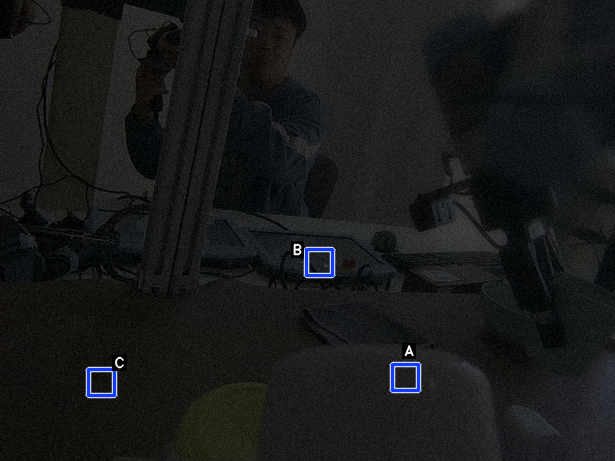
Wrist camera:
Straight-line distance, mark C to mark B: 0.685 meters.
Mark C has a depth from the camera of 0.482 meters.
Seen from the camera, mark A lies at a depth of 0.102 meters.
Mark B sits 1.135 meters from the camera.
